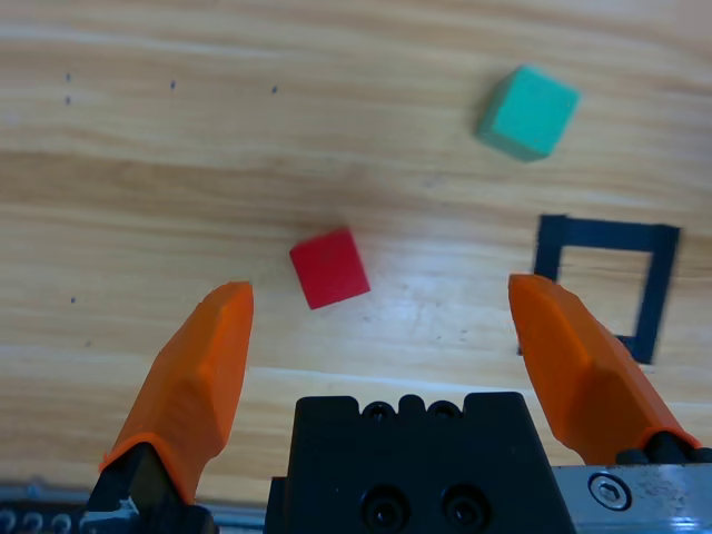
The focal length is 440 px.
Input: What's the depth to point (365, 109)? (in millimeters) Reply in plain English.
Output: Roughly 291 mm from the viewpoint.
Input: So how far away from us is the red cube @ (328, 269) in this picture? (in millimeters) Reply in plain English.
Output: Close to 267 mm.
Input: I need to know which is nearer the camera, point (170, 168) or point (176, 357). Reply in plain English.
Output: Looks like point (176, 357).
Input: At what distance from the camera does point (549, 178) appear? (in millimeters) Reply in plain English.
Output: 299 mm.
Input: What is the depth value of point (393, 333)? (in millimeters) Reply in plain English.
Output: The camera is 318 mm from point (393, 333).
